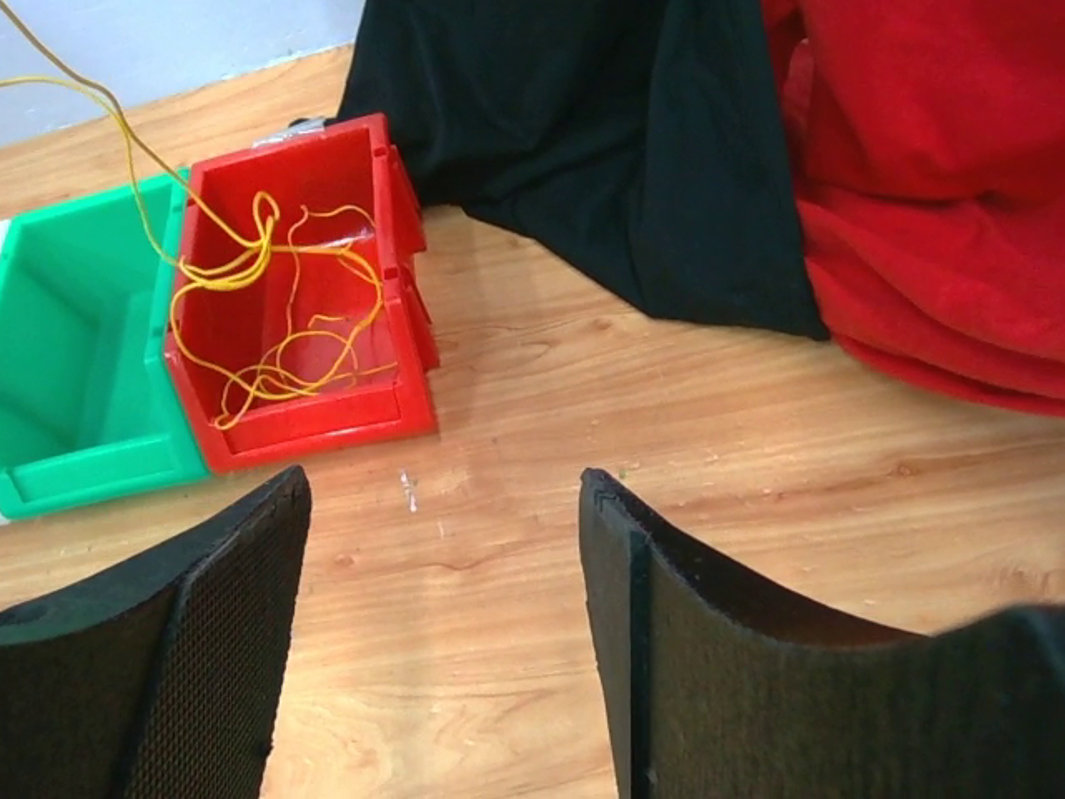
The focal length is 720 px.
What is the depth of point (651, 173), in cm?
35.2
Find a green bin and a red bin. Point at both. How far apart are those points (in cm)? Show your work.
Green bin: pixel (67, 408), depth ≈ 43.2 cm
Red bin: pixel (326, 170), depth ≈ 42.2 cm
Offset across the image ≈ 21.3 cm
Depth offset = 43.2 − 42.2 = 1.0 cm
Distance = √(offset across the image² + depth offset²) = √(21.3² + 1.0²) = 21.3 cm
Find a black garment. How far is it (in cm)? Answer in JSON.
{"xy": [581, 112], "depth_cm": 41.6}
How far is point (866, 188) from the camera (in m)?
0.35
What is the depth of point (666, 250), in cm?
34.9
